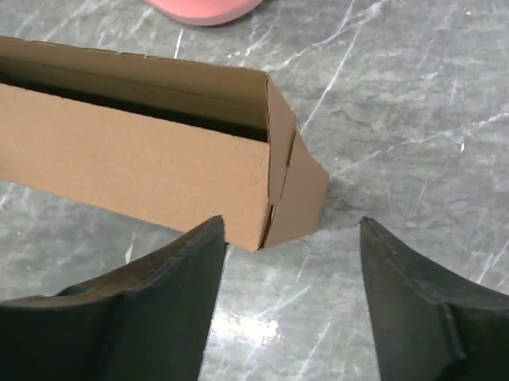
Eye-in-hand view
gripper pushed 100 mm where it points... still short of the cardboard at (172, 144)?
no
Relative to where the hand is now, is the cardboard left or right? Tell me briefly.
Left, no doubt.
